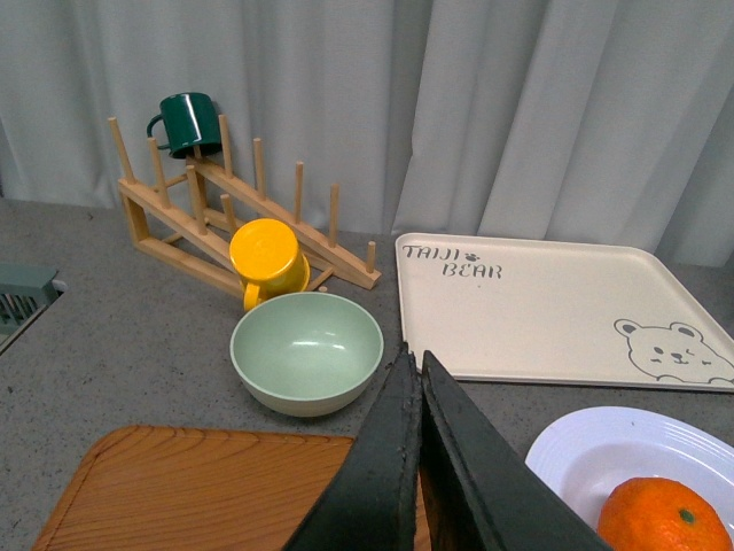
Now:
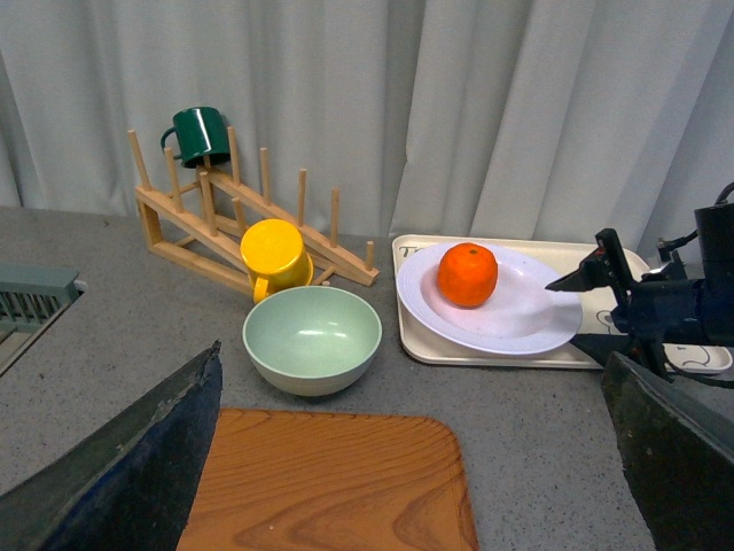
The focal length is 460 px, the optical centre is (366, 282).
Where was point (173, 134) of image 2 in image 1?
[160, 122]
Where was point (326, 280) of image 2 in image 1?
[323, 284]
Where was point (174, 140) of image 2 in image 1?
[162, 129]
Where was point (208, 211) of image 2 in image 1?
[196, 207]
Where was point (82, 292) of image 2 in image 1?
[61, 292]
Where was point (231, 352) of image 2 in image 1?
[219, 364]
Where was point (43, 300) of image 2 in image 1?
[19, 300]
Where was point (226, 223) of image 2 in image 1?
[217, 217]
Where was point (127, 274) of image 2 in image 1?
[111, 274]
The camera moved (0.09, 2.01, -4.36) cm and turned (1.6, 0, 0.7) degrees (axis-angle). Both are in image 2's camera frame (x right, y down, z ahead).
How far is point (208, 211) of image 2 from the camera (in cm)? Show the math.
Match in image 1: (196, 207)
Lens distortion: small
Without the rotation = (196, 207) rotated by (-1.6, 0, -0.7) degrees = (196, 222)
Disparity in x = 196 − 208 = -12 px
Pixels from centre = 196 − 366 = -170 px
Depth = (focal length × move right − pixels from centre × move ahead) / disparity = (460 × 0.09 − (-170) × (-4.36)) / (-12) = (41.4 − 741.2) / (-12) = -699.8 / (-12) = 58.3 cm
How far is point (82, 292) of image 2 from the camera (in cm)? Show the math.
Match in image 1: (61, 292)
Lens distortion: small
Without the rotation = (61, 292) rotated by (-1.6, 0, -0.7) degrees = (61, 309)
Disparity in x = 61 − 82 = -21 px
Pixels from centre = 61 − 366 = -305 px
Depth = (focal length × move right − pixels from centre × move ahead) / disparity = (460 × 0.09 − (-305) × (-4.36)) / (-21) = (41.4 − 1329.8) / (-21) = -1288.4 / (-21) = 61.4 cm
